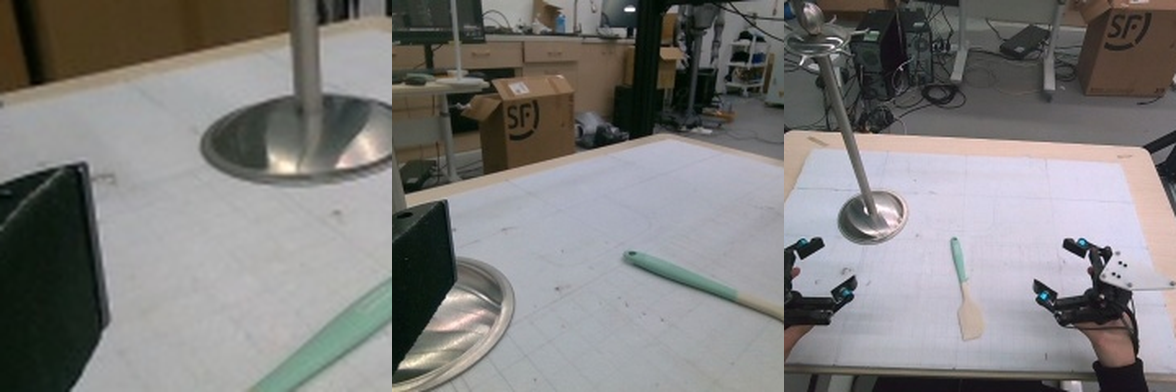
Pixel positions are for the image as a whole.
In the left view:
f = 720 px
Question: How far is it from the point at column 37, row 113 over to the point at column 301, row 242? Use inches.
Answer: 11.4

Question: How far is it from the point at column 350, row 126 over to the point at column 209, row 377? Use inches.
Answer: 9.3

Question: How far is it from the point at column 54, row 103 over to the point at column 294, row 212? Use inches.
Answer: 10.8

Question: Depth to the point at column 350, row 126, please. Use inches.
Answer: 18.7

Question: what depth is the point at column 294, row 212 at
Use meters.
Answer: 0.402

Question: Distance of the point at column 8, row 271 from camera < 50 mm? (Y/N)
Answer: N

